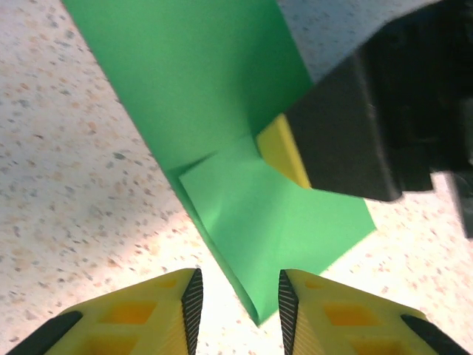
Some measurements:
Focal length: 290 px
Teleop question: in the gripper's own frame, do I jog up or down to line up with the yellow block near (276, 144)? Up.
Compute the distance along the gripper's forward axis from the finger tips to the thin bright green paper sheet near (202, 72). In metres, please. 0.087m.
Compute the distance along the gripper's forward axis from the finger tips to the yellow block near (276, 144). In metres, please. 0.057m.
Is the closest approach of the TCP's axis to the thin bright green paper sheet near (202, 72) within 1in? No.
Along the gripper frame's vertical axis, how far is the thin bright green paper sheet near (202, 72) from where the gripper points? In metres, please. 0.054m up.
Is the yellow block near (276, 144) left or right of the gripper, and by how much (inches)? 0.6in to the right.
